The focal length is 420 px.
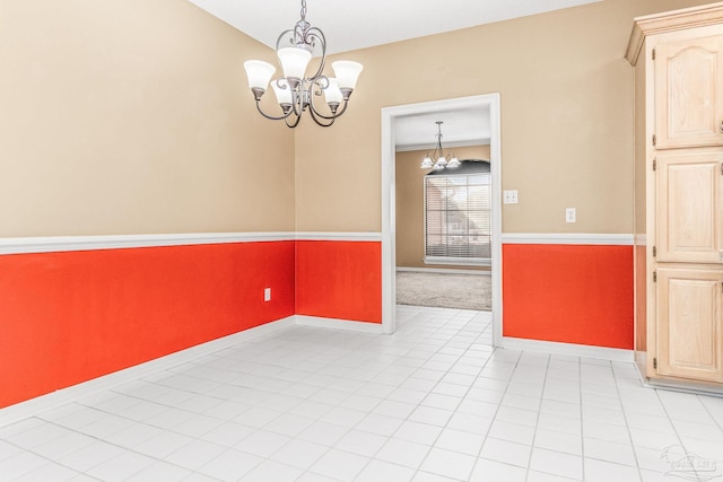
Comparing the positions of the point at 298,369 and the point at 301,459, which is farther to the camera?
the point at 298,369

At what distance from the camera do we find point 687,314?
96.7 inches

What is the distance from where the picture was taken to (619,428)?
2.05 metres

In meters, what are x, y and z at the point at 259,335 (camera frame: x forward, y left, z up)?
(3.82, 0.93, -0.87)

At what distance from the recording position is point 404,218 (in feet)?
29.3

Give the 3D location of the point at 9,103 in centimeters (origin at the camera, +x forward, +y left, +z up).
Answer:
(214, 180, 71)

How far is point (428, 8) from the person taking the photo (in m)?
3.27

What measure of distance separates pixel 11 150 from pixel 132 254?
0.87 m

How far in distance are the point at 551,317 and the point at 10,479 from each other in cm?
338

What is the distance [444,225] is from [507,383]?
20.0ft

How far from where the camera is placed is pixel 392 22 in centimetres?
349

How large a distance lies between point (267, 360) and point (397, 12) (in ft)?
9.51

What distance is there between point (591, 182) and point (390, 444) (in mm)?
2483

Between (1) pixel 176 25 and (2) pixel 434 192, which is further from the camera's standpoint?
(2) pixel 434 192

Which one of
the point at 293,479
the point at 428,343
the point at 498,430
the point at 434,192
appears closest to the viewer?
the point at 293,479

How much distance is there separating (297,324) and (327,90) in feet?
8.34

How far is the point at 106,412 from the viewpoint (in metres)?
2.25

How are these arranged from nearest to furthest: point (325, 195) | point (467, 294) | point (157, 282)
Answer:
1. point (157, 282)
2. point (325, 195)
3. point (467, 294)

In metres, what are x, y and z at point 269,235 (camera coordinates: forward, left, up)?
(3.95, 0.87, 0.05)

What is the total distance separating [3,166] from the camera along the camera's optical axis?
2.11m

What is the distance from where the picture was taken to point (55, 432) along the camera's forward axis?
204 cm

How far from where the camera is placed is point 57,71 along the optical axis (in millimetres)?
2342

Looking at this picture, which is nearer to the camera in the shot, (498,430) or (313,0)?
(498,430)
